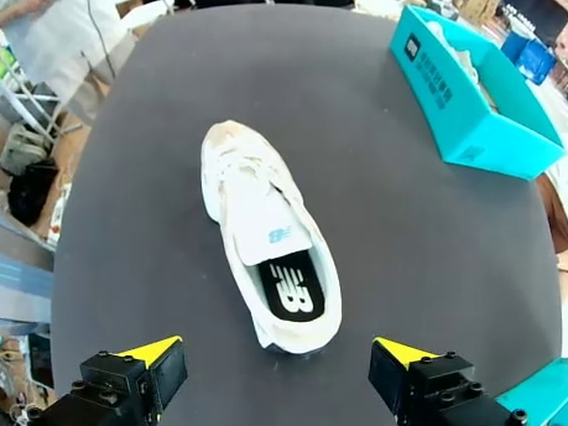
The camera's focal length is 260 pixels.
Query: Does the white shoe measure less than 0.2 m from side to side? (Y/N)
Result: Y
